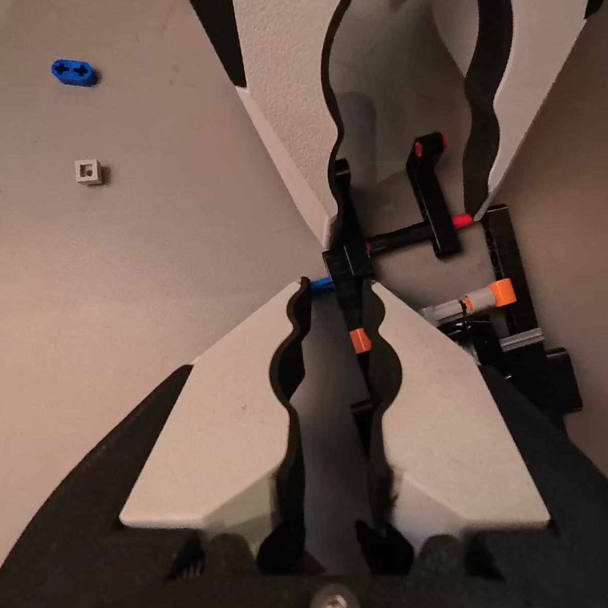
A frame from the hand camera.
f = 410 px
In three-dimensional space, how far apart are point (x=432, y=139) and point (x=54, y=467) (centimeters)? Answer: 18.0
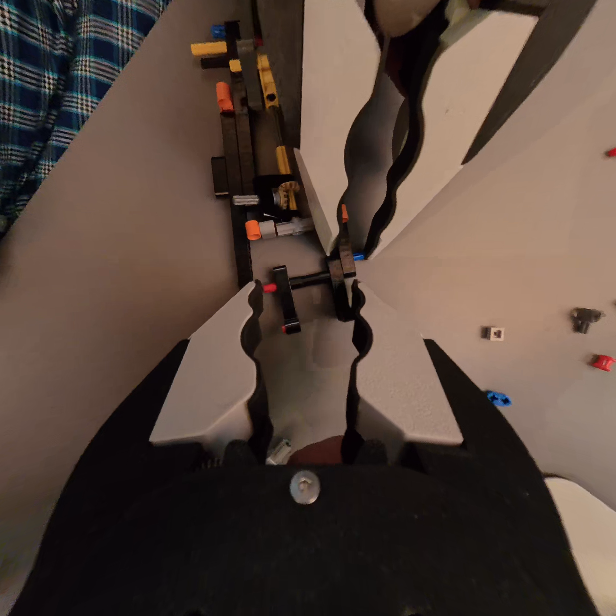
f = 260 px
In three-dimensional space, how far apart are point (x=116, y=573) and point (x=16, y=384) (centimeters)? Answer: 19.5
